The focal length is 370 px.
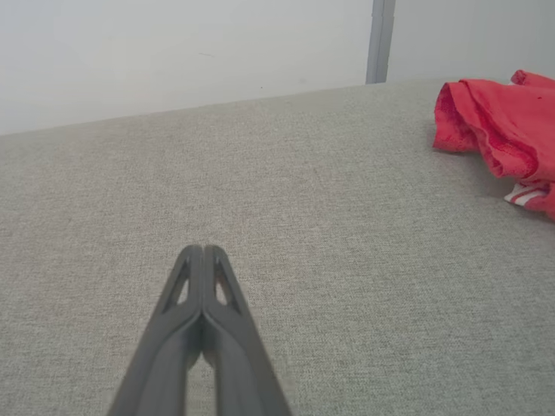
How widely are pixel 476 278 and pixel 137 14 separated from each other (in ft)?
1.729

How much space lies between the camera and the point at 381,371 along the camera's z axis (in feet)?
0.599

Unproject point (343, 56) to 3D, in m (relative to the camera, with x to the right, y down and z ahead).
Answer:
(0.101, -0.238, 0.606)

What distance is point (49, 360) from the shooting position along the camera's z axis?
7.08 inches

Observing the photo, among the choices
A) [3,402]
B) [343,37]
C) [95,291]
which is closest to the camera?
[3,402]

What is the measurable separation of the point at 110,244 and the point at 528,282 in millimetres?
237

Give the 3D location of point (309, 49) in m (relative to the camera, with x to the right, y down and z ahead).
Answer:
(0.048, -0.246, 0.590)

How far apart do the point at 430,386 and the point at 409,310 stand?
36 millimetres

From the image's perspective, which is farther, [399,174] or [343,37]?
[343,37]

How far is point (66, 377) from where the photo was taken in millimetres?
175

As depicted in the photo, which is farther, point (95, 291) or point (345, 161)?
point (345, 161)

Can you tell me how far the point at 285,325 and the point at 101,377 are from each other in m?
0.096

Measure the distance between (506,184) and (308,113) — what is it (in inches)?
6.85

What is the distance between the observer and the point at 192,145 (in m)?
0.334

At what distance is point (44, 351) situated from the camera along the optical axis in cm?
18.3

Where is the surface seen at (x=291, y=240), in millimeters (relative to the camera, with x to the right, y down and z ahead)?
(8, 20, 239)

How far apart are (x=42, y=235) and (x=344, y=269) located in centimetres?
20.5

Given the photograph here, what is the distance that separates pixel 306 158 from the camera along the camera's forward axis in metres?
0.308

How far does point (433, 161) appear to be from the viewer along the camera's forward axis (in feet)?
0.994

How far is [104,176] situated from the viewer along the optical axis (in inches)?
11.78

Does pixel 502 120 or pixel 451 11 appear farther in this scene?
pixel 451 11

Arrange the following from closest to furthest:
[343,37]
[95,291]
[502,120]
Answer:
[95,291] → [502,120] → [343,37]

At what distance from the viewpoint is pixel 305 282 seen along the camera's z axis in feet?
0.712
